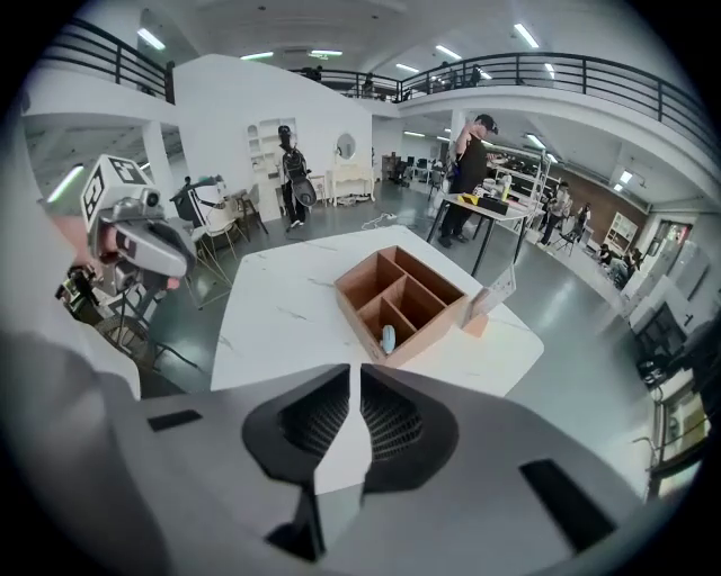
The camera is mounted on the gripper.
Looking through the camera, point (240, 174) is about 101in away.
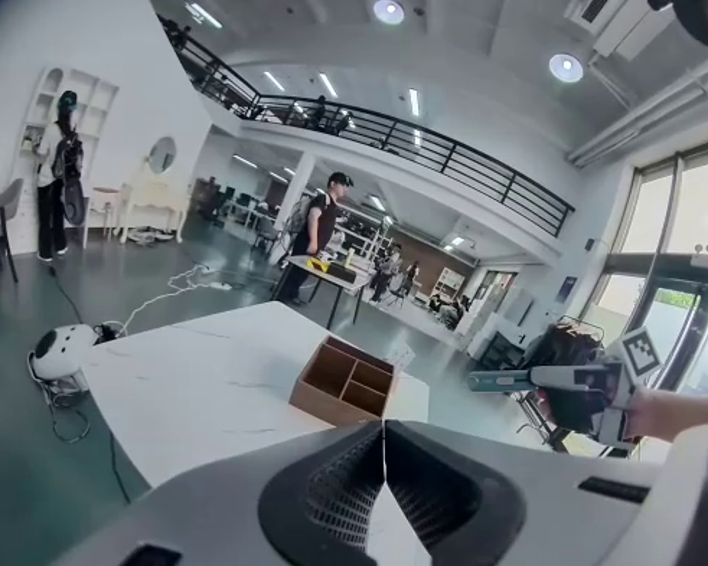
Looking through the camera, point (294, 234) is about 94in away.
